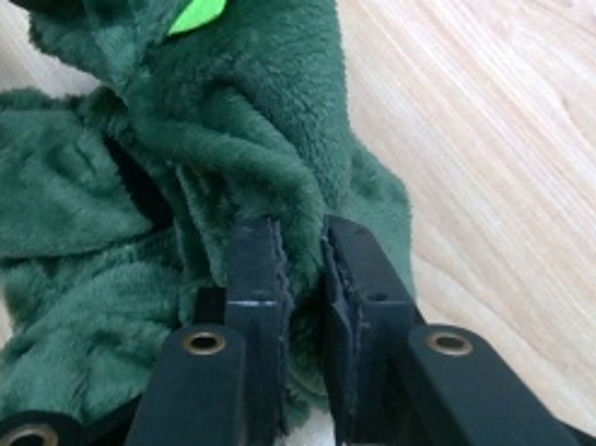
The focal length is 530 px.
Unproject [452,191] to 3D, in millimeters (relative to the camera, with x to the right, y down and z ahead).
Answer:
(60, -12, 212)

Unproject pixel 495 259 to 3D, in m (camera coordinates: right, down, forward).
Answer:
(0.073, 0.013, 0.201)

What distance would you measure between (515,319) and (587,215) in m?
0.059

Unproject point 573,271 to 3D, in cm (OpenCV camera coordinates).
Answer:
(10.2, 1.8, 20.4)

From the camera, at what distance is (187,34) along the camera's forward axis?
108 millimetres

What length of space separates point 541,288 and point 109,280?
152 mm

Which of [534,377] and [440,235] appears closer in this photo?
[534,377]

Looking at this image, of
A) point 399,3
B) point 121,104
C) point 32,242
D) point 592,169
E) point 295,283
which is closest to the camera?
point 295,283

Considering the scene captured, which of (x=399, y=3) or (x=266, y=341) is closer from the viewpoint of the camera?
(x=266, y=341)

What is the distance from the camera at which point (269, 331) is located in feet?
0.237

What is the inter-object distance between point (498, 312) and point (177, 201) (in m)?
0.120

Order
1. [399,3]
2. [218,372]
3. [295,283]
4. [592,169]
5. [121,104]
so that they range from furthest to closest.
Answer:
[399,3] > [592,169] > [121,104] > [295,283] > [218,372]

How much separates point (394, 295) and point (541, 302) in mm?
143

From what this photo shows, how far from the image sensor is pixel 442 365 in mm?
64

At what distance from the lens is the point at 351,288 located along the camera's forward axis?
0.257 ft

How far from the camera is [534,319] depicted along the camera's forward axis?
192 millimetres

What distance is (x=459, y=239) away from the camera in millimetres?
202

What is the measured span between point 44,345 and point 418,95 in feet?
0.592

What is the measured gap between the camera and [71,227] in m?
0.146

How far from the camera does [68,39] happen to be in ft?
0.480

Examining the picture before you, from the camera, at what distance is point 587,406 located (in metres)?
0.181

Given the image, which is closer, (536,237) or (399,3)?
(536,237)

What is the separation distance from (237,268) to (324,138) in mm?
30
